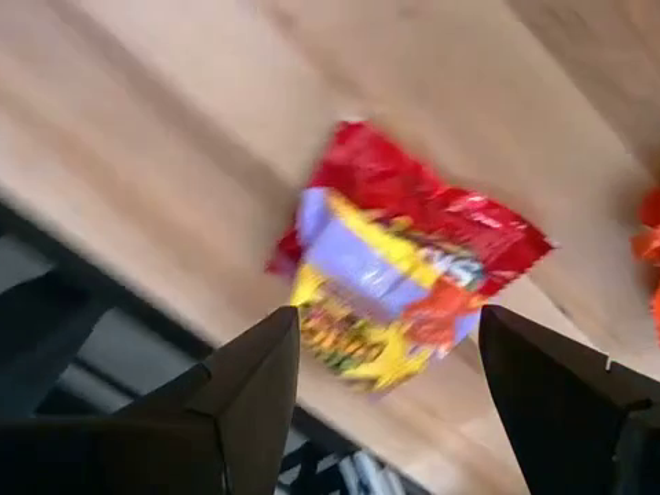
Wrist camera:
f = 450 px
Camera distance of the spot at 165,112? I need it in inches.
6.2 inches

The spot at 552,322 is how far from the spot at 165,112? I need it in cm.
16.7 centimetres

